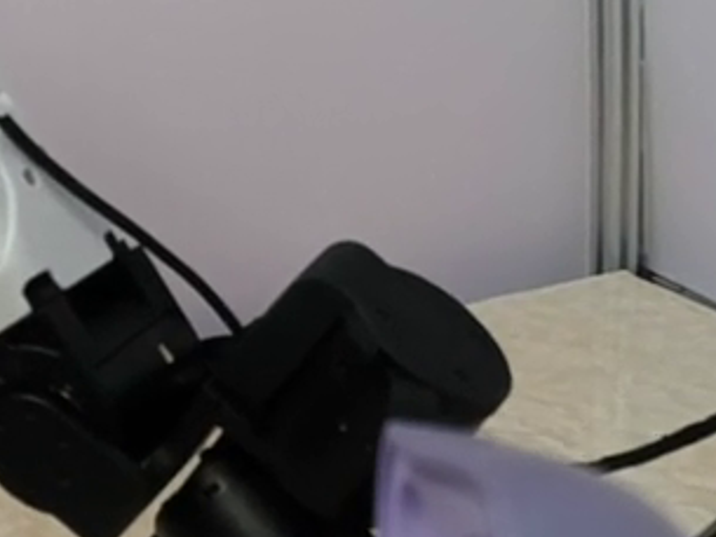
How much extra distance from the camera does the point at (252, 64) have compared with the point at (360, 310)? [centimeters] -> 51.7 centimetres.
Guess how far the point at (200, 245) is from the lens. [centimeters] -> 86.9 centimetres.
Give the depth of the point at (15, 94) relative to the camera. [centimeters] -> 78.1 centimetres.
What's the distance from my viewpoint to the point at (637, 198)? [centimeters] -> 101.2 centimetres.
